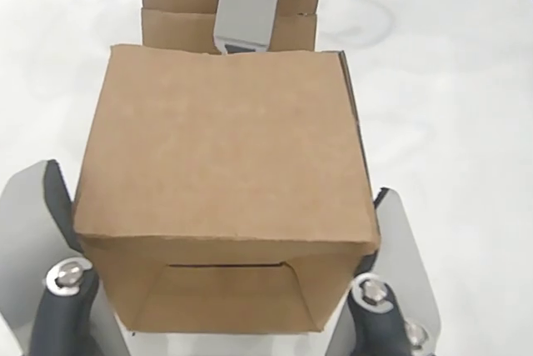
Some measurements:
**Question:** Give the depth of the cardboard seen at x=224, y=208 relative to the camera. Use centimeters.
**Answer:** 10.3 centimeters or so.

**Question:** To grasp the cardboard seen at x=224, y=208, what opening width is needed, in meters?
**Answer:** Maybe 0.078 meters.

